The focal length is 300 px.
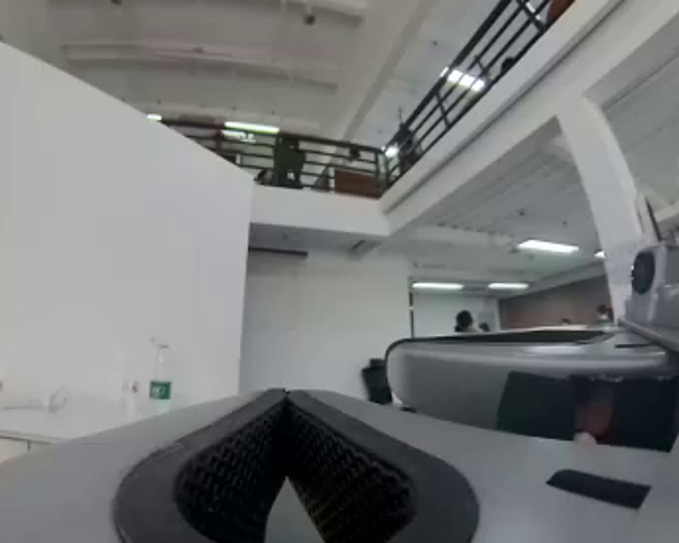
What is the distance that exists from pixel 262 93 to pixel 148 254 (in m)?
5.567

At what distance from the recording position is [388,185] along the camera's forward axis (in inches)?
149.25

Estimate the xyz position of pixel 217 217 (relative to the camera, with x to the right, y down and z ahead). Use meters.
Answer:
(-0.625, -0.278, 1.430)

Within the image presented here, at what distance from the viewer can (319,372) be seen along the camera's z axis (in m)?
3.909

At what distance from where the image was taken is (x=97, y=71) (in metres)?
4.008

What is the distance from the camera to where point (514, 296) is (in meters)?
6.472

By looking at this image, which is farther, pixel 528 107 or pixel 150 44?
pixel 150 44

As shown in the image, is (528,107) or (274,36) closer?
(528,107)

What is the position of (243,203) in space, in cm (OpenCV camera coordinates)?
(-50.9, -36.4, 150.2)

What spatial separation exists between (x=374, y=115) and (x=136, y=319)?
555.0 centimetres

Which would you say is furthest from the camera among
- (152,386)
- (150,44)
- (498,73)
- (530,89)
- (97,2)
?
(150,44)

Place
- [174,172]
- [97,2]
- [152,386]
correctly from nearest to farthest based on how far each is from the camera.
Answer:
1. [152,386]
2. [174,172]
3. [97,2]

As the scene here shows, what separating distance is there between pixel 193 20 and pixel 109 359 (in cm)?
552.8

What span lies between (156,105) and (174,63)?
1.239 m

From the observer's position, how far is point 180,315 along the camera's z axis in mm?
1257

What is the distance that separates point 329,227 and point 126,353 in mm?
2461

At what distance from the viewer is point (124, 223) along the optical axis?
1247 millimetres

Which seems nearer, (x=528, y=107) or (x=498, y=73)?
(x=528, y=107)

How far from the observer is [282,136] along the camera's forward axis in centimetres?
349.0

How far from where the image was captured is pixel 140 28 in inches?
138.12

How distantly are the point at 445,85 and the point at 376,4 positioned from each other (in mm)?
2299

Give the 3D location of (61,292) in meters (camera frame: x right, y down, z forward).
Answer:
(-1.330, 0.133, 1.068)

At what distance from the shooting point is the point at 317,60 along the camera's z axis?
4.790 meters
